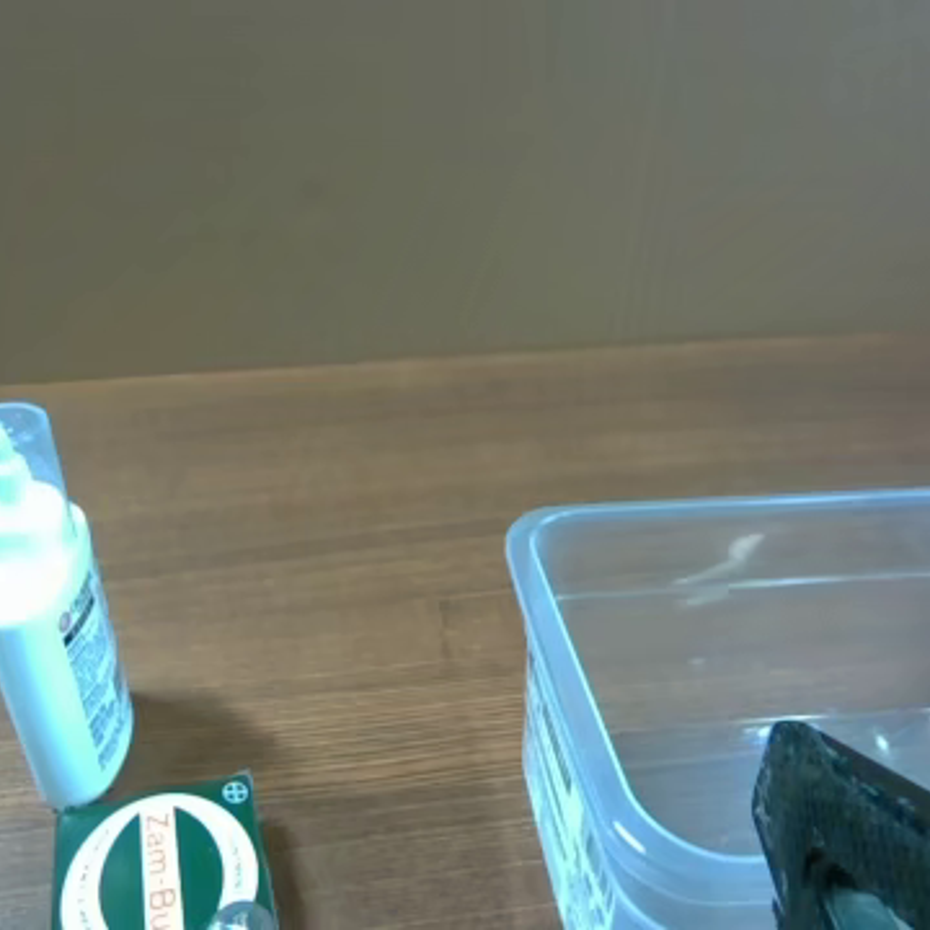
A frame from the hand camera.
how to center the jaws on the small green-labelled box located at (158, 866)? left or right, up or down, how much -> 5.8 cm to the left, then 13.7 cm down
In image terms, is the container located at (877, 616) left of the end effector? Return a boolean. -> false
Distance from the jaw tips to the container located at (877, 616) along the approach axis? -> 17.7 cm
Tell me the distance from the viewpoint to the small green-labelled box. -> 24.0 cm
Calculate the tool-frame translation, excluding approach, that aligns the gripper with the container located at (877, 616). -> 18.7 cm to the right, then 10.9 cm down
